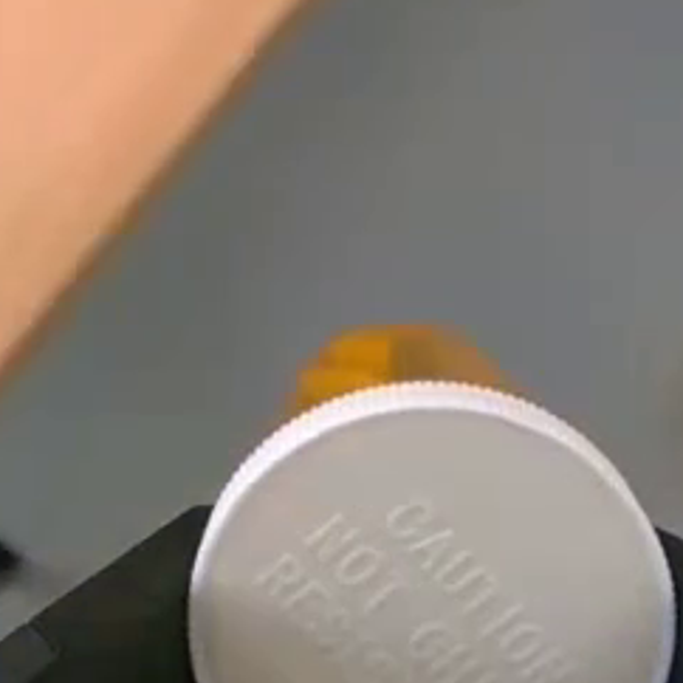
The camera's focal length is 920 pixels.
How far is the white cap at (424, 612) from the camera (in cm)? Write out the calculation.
Actual size ≈ 4.4 cm
Edges: (190, 612), (673, 612)
Apparent size = 673 - 190 = 483 px
Distance from the camera = focal length * actual size / apparent size = 920 * 4.4 / 483 = 8.4 cm
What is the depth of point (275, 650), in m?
0.09
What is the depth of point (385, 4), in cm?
32.4
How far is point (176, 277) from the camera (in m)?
0.33
